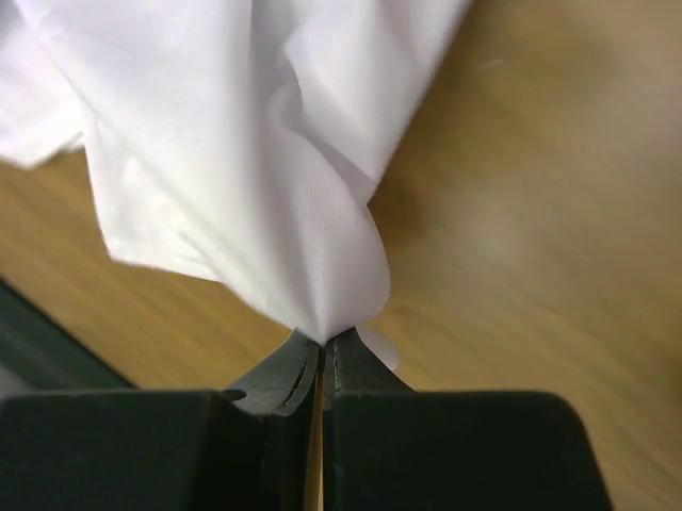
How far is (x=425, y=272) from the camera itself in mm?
215

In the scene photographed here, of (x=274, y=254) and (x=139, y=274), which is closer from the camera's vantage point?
(x=274, y=254)

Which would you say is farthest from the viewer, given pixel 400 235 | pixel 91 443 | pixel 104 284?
pixel 104 284

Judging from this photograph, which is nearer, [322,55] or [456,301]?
[322,55]

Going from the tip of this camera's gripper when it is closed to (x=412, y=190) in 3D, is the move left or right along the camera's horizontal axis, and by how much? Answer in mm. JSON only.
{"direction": "right", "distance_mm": 37}

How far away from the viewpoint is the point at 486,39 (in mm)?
154

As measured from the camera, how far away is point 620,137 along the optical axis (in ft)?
0.51

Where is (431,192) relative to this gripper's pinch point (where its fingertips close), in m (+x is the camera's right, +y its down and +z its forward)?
(0.045, -0.050, 0.043)

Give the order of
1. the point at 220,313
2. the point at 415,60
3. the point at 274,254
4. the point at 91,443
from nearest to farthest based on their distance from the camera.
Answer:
the point at 91,443
the point at 274,254
the point at 415,60
the point at 220,313

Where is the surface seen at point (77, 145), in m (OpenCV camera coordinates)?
(-0.166, -0.071, 0.261)

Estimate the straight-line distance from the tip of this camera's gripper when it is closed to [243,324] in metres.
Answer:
0.15

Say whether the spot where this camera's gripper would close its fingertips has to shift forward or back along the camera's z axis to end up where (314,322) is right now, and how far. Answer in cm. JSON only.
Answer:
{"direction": "back", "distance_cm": 3.0}

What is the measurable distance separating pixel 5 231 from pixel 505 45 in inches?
15.12

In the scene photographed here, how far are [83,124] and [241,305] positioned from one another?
144 millimetres

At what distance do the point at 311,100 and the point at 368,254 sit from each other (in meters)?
0.08

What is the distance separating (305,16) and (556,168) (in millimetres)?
119

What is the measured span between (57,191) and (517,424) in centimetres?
33.7

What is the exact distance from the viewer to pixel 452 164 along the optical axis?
182 mm

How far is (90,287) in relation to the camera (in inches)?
13.17

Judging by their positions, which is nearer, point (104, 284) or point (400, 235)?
point (400, 235)

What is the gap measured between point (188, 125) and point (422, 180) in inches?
3.98

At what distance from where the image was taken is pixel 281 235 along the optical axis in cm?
13.9

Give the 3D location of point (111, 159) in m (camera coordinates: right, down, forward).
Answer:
(-0.137, -0.059, 0.247)

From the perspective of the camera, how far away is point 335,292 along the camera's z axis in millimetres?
133

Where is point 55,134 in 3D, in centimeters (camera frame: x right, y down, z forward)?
(-18.0, -7.8, 26.0)

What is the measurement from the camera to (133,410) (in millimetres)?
33

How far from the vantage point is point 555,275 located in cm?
19.1
